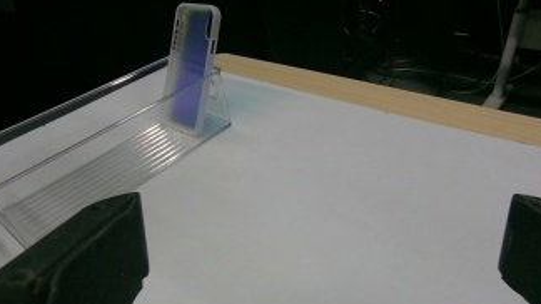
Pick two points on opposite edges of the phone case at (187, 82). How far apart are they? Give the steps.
Real size ≈ 14.4 cm
Endpoints: (181, 129), (199, 4)
Size in the image = √((199 − 181)² + (129 − 4)²) = 126 px
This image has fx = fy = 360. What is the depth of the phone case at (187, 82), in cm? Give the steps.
Distance = focal length × real size ÷ size in the image = 360 × 14.4 ÷ 126 = 41.1 cm
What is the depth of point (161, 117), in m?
0.464
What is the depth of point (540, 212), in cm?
7.9
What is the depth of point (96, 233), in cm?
7.0
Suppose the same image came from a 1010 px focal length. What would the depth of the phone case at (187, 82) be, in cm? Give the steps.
Distance = focal length × real size ÷ size in the image = 1010 × 14.4 ÷ 126 = 115.4 cm
